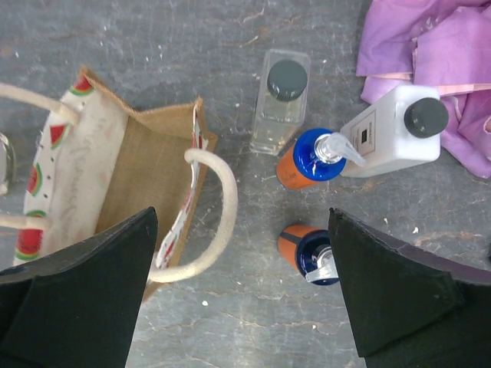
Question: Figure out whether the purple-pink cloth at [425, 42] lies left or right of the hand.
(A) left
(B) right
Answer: B

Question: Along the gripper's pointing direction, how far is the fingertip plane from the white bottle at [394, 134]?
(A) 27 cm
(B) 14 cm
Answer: B

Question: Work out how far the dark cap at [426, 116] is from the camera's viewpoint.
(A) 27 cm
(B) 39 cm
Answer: A

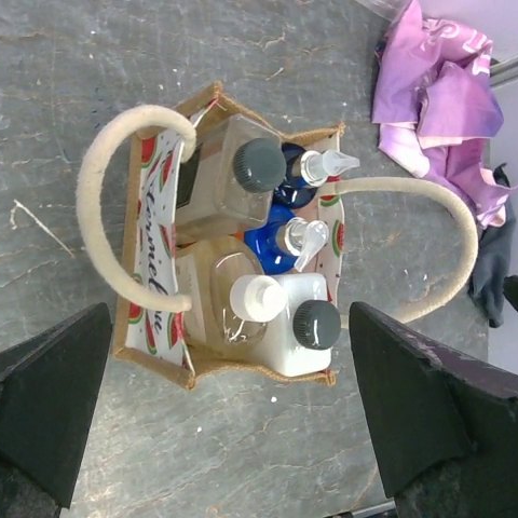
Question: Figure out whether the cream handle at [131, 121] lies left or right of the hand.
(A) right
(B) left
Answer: B

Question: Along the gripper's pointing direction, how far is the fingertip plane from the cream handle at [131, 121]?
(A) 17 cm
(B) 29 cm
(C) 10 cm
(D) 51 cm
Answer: C

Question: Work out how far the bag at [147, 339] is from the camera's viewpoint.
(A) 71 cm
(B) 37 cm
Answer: B

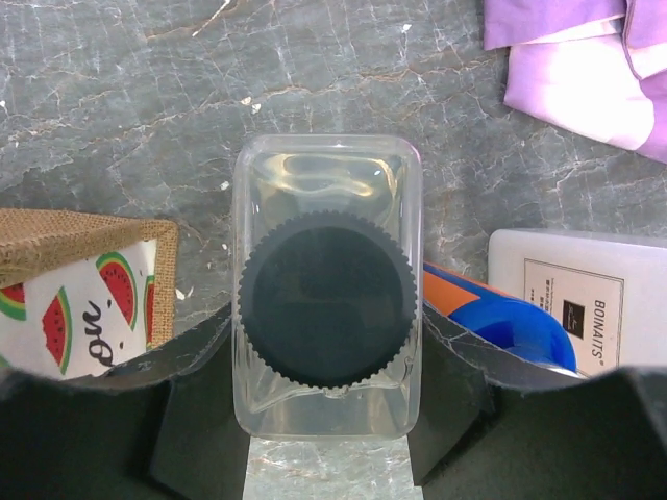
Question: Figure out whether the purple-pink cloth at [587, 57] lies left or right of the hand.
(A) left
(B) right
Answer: B

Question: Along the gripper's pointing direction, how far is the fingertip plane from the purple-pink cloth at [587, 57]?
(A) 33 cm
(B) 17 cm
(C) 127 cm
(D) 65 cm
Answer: B

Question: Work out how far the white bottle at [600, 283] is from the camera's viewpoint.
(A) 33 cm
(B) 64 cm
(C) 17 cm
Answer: C

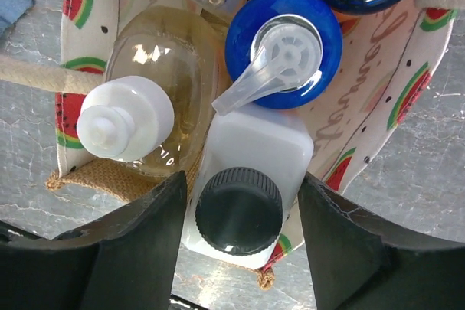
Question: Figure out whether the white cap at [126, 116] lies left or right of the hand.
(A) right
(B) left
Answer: B

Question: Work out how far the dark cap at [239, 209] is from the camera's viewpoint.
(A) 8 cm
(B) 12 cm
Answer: B

